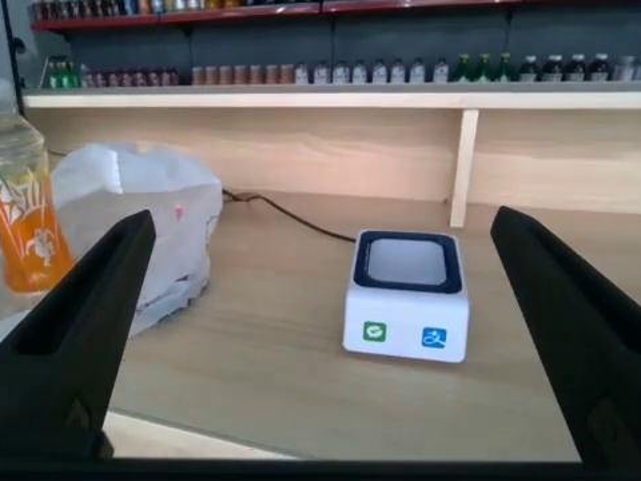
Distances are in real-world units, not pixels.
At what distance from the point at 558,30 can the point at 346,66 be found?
874 millimetres

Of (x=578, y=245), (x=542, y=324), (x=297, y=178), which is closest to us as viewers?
(x=542, y=324)

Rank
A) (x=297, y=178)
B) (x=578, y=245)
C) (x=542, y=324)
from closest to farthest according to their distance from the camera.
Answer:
(x=542, y=324) < (x=578, y=245) < (x=297, y=178)

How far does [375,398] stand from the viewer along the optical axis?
29.8 cm

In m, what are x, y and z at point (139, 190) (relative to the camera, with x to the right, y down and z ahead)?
(-0.196, -0.054, 0.458)

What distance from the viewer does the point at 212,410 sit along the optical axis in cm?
29.1

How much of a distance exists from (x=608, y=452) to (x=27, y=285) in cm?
48.0

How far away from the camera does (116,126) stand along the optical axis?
2.433ft

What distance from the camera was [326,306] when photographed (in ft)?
1.304

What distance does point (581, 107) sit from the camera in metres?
0.516

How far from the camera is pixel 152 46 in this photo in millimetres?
2138

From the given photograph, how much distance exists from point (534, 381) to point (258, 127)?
0.522 metres

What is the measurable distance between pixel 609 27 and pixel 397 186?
171.2cm

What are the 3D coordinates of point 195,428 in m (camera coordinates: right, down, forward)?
(-0.082, 0.123, 0.280)

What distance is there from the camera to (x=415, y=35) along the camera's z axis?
196.3cm

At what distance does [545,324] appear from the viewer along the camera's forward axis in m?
0.102

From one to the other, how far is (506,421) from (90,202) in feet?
1.533

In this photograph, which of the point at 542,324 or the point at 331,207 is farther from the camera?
the point at 331,207

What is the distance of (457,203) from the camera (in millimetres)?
570

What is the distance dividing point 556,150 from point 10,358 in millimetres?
639

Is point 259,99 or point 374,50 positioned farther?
point 374,50

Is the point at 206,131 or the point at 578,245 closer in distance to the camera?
the point at 578,245

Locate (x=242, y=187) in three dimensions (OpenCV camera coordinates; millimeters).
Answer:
(-135, -91, 742)
